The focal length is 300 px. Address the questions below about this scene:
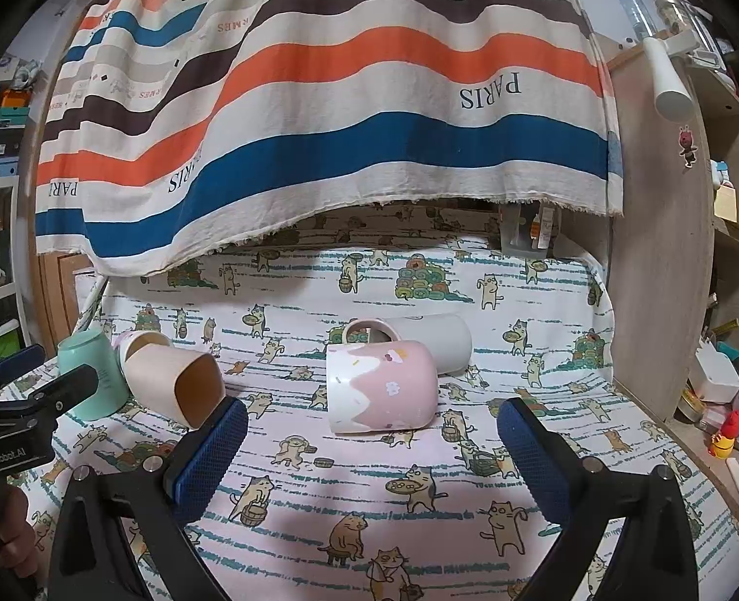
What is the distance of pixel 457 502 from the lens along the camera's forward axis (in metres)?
0.18

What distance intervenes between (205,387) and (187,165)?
13.48 inches

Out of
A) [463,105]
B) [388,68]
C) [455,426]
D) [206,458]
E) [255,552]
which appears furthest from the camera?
[463,105]

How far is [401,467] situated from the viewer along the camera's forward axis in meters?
0.22

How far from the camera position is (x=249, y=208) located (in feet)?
1.03

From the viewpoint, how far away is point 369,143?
0.33m

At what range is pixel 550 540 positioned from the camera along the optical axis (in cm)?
12.5

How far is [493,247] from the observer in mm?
463

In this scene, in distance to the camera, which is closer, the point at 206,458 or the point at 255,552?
the point at 206,458

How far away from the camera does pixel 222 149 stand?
0.30m

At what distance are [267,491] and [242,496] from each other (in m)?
0.02

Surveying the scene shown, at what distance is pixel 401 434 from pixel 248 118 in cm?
38.3

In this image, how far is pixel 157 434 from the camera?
226 mm

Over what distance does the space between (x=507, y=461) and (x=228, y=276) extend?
445 mm

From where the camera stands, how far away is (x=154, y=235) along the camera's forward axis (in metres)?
0.38

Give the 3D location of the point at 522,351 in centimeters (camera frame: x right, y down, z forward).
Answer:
(22.1, 7.3, 39.4)

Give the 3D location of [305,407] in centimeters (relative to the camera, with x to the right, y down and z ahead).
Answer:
(-6.9, 11.4, 30.4)

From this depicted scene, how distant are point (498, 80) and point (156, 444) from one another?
0.59m

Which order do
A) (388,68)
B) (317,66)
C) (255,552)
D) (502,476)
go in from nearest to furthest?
(255,552), (502,476), (388,68), (317,66)

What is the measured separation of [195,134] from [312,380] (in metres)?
0.42

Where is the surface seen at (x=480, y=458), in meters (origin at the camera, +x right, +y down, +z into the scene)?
(0.096, 0.136, 0.222)

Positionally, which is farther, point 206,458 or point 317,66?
point 317,66

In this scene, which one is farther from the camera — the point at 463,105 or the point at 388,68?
the point at 463,105
